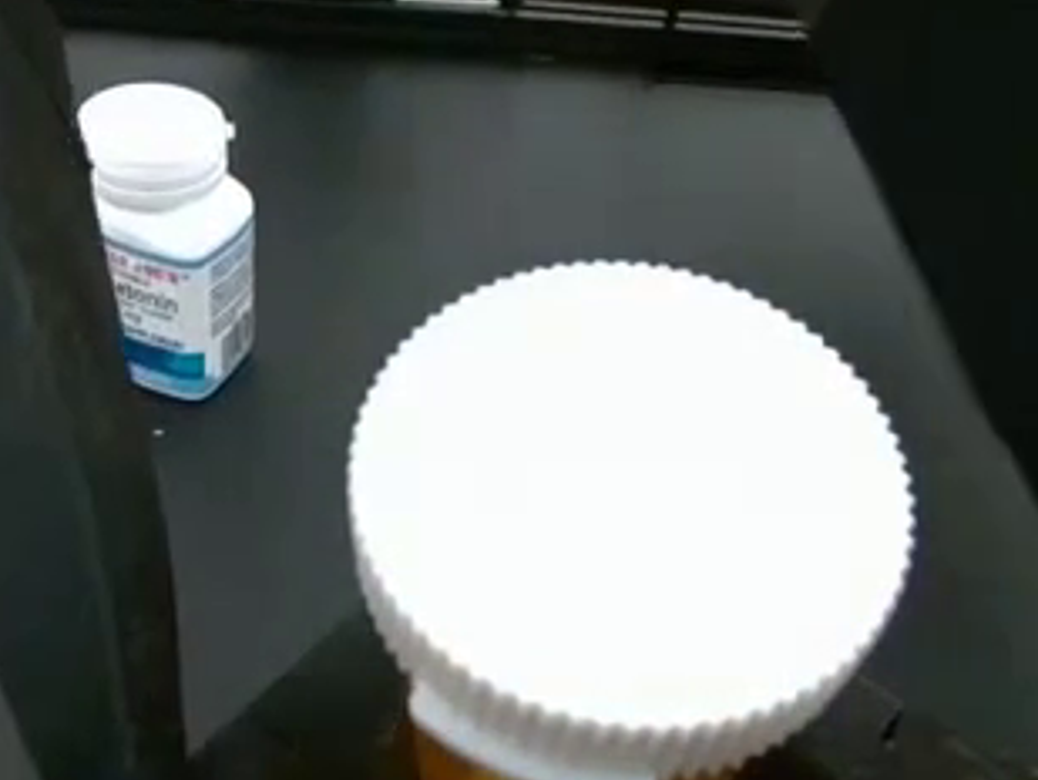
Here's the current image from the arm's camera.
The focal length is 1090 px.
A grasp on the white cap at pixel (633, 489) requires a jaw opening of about 3 cm.
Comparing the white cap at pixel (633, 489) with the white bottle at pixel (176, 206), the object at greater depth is the white bottle.
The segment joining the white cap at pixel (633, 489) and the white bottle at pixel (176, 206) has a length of 26 cm.
